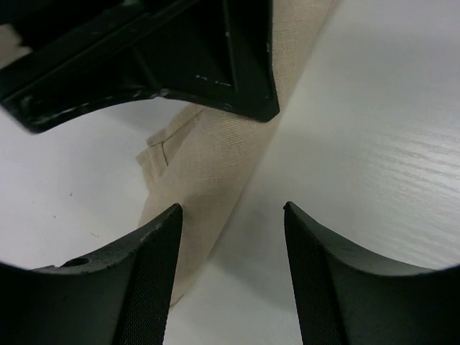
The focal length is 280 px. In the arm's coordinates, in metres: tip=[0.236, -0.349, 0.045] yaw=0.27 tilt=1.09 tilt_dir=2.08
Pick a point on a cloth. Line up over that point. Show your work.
Cloth: pixel (197, 163)
Going straight down, the gripper lands at: (253, 210)
Offset right in the picture ≈ -0.020 m
Offset up in the picture ≈ 0.026 m
Picture right, in the arm's axes = (cos(yaw), sin(yaw)) = (cos(0.27), sin(0.27)) = (0.964, 0.267)
Picture up, in the arm's axes = (-sin(yaw), cos(yaw)) = (-0.267, 0.964)
Move = offset right × picture right + offset up × picture up = -0.020 × (0.964, 0.267) + 0.026 × (-0.267, 0.964) = (-0.026, 0.020) m
New position = tip + move = (0.236, -0.349) + (-0.026, 0.020) = (0.210, -0.329) m
Length of the move = √((-0.026)² + 0.020²) = 0.033 m
Lined up before the move (within 0.02 m)? 0.033 ≥ 0.02, so no
